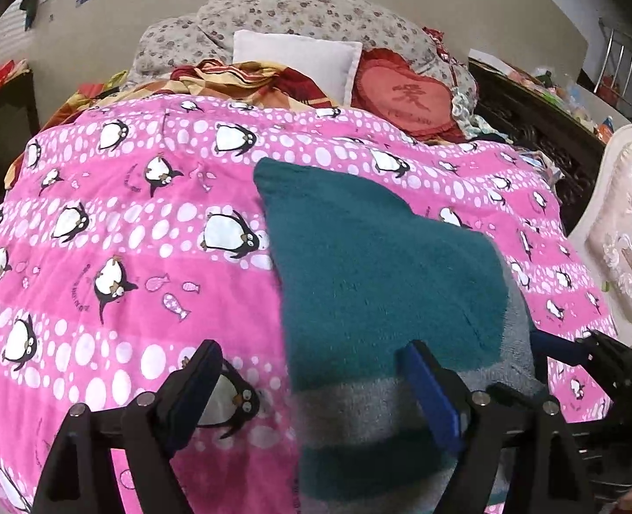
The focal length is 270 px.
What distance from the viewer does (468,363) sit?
0.417 feet

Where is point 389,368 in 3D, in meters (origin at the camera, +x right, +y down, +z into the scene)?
(0.037, 0.055, 0.122)

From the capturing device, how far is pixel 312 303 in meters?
0.152

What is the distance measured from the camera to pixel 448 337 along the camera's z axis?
133 millimetres

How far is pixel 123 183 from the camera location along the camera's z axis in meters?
0.232

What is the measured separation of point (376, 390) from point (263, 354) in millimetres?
86

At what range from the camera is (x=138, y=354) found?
0.137 m

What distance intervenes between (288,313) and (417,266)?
8.4 centimetres

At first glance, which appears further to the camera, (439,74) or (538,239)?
(439,74)

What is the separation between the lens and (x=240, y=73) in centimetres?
58.2

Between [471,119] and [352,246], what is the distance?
3.191 feet

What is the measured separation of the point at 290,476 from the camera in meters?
0.124

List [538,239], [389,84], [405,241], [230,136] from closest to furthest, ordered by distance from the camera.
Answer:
[405,241]
[230,136]
[538,239]
[389,84]

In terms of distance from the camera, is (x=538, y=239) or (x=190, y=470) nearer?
(x=190, y=470)

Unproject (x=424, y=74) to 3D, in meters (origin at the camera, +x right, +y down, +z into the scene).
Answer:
(0.412, -0.697, 0.787)

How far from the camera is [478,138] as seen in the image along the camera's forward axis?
2.225ft

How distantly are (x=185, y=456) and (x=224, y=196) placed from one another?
0.733 ft
